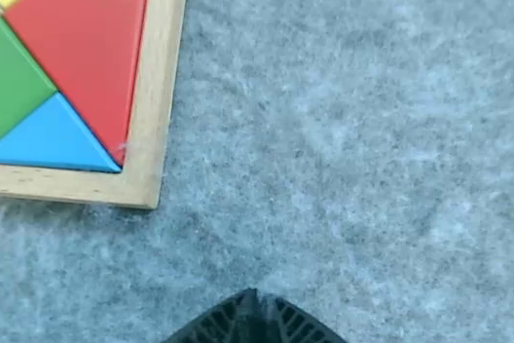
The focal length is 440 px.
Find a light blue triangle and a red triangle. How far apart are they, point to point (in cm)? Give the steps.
Light blue triangle: pixel (52, 142), depth: about 13.7 cm
Red triangle: pixel (88, 44), depth: about 14.1 cm
Gap in the image plane: about 3.4 cm
Depth gap = 14.1 - 13.7 = 0.4 cm
Straight-line distance = sqrt(gap in the image plane^2 + depth gap^2) = sqrt(3.4^2 + 0.4^2) = 3.4 cm
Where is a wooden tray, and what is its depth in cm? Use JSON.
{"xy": [159, 83], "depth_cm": 13.9}
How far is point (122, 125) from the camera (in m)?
0.137
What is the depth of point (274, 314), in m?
0.114
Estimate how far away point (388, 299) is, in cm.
13.2
